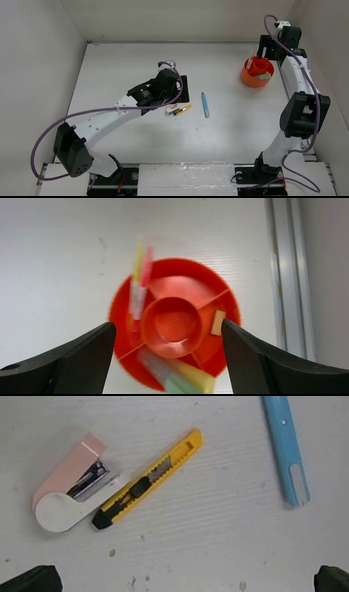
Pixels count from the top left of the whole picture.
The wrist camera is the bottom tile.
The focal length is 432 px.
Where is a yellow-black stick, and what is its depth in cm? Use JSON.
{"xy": [149, 478], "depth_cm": 30.8}
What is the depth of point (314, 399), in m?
0.35
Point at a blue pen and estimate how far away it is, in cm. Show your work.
Position in the image: (282, 415)
Opposite edges: (265, 419), (291, 413)
Span in the image = √((291 - 265)² + (419 - 413)²) = 27 px
Physical span ≈ 2.1 cm
Depth = focal length · physical span / span in the image = 432 · 2.1 / 27 = 33.6 cm
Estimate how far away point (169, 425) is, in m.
0.32
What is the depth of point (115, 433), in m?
0.30
